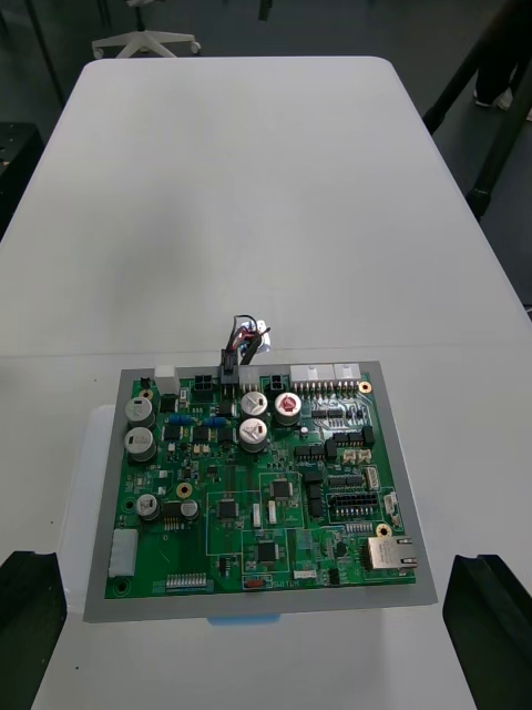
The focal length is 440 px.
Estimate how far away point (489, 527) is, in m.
0.39
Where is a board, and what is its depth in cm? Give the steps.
Pixel: (327, 494)
Edges: (119, 488), (392, 477)
Span in the image = √((392 − 119)² + (488 − 477)²) = 273 px
Real span ≈ 17.2 cm
Depth = focal length × real span / span in the image = 440 × 17.2 / 273 = 27.7 cm
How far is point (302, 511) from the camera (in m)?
0.26
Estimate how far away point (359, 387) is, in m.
0.31
